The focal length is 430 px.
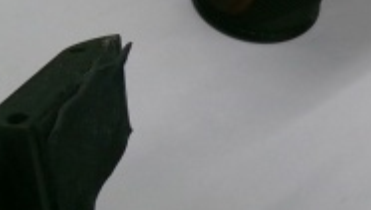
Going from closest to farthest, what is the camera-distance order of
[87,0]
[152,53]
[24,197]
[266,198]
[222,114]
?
1. [24,197]
2. [266,198]
3. [222,114]
4. [152,53]
5. [87,0]

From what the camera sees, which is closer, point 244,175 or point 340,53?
point 244,175

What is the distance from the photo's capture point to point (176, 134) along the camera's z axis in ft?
0.696

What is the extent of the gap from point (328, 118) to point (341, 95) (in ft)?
0.064

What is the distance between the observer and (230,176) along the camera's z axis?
0.659ft

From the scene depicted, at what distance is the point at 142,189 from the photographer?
0.647 feet

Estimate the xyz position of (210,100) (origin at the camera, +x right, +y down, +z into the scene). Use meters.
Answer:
(0.013, -0.002, 0.224)

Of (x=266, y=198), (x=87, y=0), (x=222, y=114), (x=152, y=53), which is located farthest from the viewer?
(x=87, y=0)

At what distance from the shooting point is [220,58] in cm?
24.0

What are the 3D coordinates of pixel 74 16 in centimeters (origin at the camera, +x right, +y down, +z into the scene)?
(-6.1, -5.0, 25.3)

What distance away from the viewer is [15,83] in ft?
0.738

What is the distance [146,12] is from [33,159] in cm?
19.7

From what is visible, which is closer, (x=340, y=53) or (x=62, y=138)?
(x=62, y=138)

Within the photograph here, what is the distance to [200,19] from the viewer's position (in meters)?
0.258

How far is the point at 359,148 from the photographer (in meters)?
0.210

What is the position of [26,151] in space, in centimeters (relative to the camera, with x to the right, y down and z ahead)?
(-2.3, 0.7, 7.1)

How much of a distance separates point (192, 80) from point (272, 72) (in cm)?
4.4

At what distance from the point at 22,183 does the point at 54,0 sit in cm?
20.5

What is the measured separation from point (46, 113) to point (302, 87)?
179 mm

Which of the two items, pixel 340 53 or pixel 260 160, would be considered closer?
pixel 260 160

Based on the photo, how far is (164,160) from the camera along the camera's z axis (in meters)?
0.205

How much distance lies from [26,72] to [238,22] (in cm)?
11.2

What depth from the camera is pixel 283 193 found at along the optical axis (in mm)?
197
